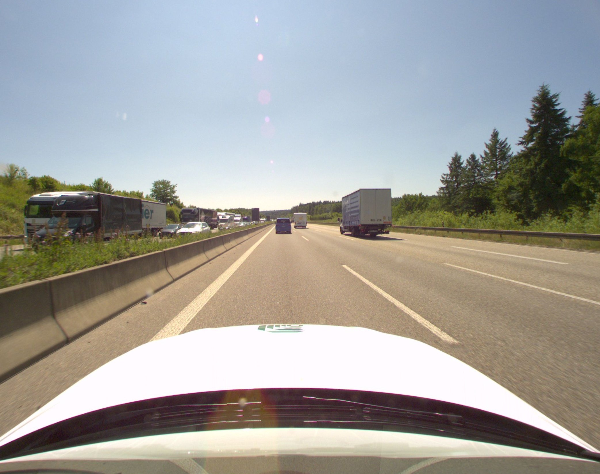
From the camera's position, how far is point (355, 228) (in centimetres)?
2536

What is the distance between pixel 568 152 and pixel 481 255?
179 feet

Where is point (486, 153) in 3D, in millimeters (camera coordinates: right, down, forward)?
(47138, -21234, 74071)

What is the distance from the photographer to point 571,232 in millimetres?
17033

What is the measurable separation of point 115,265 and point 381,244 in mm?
15585

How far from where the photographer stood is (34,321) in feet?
10.0

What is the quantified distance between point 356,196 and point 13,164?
42323 millimetres

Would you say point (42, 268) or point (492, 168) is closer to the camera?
point (42, 268)

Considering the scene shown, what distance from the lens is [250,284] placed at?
6.72m

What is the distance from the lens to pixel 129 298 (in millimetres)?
4897

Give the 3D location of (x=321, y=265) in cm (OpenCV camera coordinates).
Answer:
(67, 93, 943)

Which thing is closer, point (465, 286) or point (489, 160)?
point (465, 286)

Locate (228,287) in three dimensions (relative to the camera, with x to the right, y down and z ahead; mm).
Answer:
(-1686, 1146, 6401)

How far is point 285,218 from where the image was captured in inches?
1235

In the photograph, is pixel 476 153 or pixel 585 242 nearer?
pixel 585 242

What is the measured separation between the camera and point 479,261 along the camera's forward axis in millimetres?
10641

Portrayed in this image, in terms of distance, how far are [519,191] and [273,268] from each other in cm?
6284

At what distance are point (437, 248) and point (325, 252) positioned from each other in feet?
21.1

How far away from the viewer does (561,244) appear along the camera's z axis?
15551 millimetres

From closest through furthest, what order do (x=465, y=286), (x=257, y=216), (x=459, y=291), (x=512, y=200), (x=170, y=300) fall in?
(x=170, y=300)
(x=459, y=291)
(x=465, y=286)
(x=257, y=216)
(x=512, y=200)

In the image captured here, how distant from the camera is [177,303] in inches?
204

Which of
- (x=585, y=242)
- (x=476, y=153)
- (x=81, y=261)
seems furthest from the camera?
(x=476, y=153)

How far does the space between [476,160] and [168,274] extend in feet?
286
